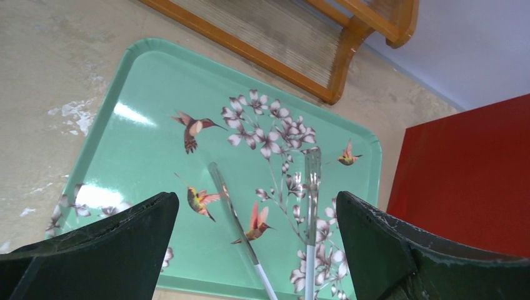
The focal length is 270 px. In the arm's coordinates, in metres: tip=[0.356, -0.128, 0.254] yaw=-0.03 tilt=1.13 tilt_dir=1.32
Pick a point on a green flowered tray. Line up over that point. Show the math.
Green flowered tray: pixel (177, 95)
Where the gripper would land: (187, 208)
Error right in the picture ≈ -0.027 m
Error up in the picture ≈ 0.155 m
Picture right, in the arm's axes = (cos(yaw), sin(yaw)) = (cos(-0.03), sin(-0.03)) = (1.000, -0.030)
Picture up, in the arm's axes = (-sin(yaw), cos(yaw)) = (0.030, 1.000)
Move = error right × picture right + error up × picture up = -0.027 × (1.000, -0.030) + 0.155 × (0.030, 1.000) = (-0.022, 0.156) m
New position = tip + move = (0.356, -0.128) + (-0.022, 0.156) = (0.334, 0.028) m
Length of the move = √((-0.022)² + 0.156²) = 0.158 m
Lined up already (within 0.02 m)? 0.158 ≥ 0.02, so no
